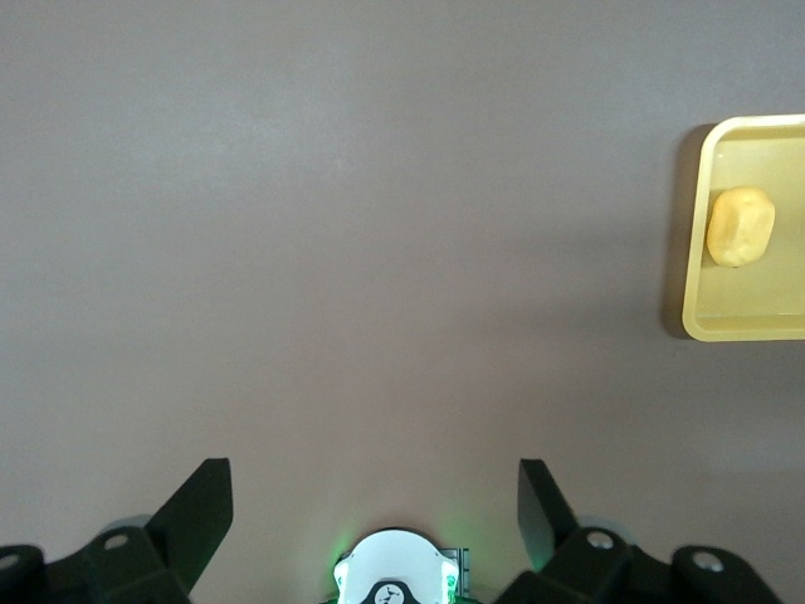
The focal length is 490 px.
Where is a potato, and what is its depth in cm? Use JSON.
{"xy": [741, 228], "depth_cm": 54.4}
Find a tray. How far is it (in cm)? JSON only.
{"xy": [749, 326], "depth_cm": 59.9}
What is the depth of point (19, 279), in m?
0.641
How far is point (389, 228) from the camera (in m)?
0.602
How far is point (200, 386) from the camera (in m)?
0.668
